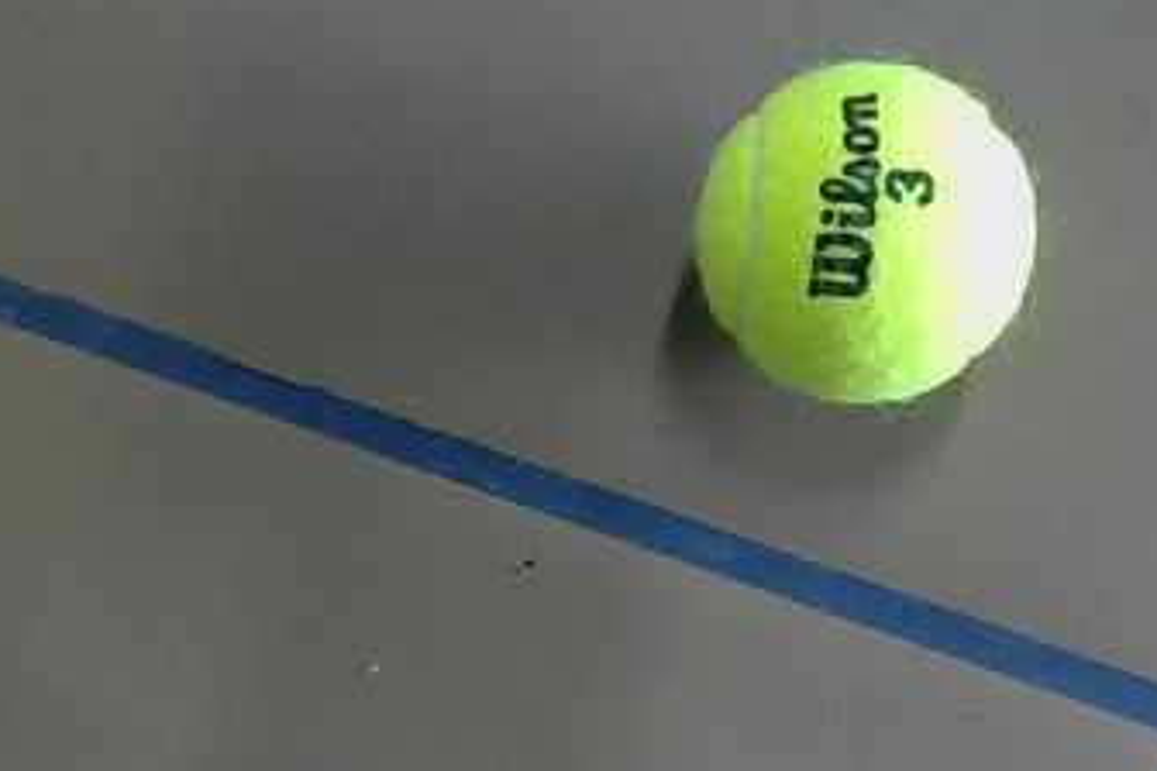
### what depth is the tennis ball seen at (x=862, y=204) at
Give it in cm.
Close to 30 centimetres.

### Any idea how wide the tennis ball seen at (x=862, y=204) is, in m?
About 0.06 metres.

